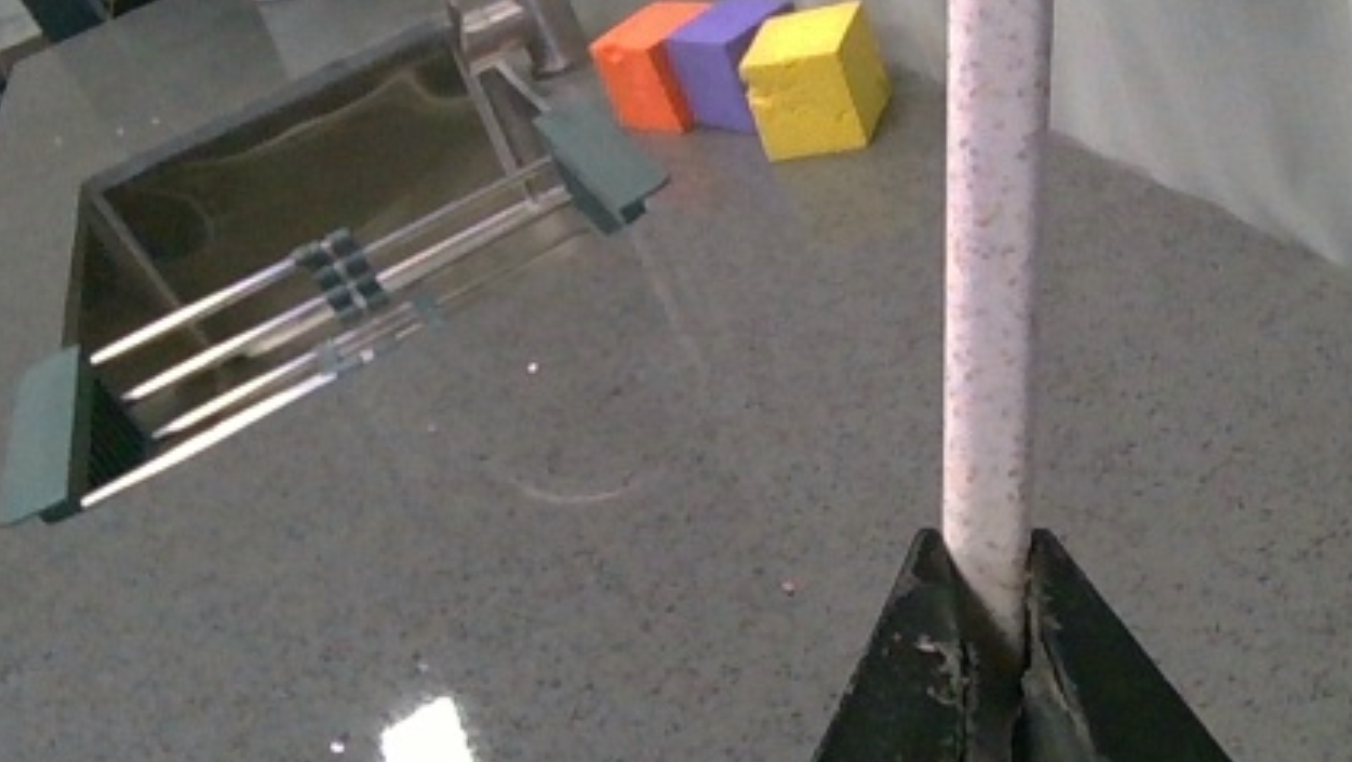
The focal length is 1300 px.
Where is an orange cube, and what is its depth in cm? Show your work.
Position in the image: (630, 53)
Edge pixels: (636, 129), (653, 3)
Apparent size = sqrt((653 - 636)^2 + (129 - 3)^2) = 127 px
Actual size ≈ 7.8 cm
Depth = focal length * actual size / apparent size = 1300 * 7.8 / 127 = 79.8 cm
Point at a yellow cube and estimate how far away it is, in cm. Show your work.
Position in the image: (818, 85)
Edge pixels: (797, 13), (835, 151)
Apparent size = sqrt((835 - 797)^2 + (151 - 13)^2) = 143 px
Actual size ≈ 8.0 cm
Depth = focal length * actual size / apparent size = 1300 * 8.0 / 143 = 72.7 cm
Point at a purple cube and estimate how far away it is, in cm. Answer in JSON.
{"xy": [708, 47], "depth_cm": 71.7}
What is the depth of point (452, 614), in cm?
48.7
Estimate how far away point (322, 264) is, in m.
0.807
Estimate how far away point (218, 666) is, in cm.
50.2
